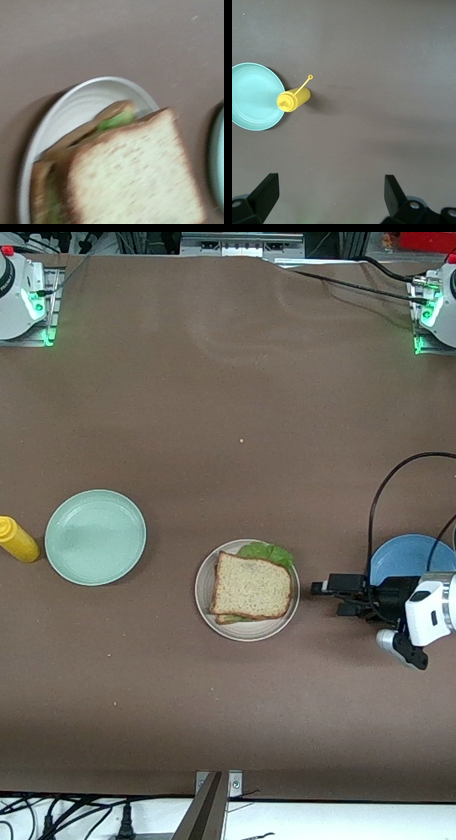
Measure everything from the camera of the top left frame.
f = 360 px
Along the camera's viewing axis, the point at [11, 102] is 28.3cm out.
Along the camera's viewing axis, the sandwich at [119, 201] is 27.4cm out.
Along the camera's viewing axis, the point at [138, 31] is 41.9cm out.
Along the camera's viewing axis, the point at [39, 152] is 28.5cm out.
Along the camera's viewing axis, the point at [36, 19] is 30.8cm out.
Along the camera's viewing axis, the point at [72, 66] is 33.7cm out.
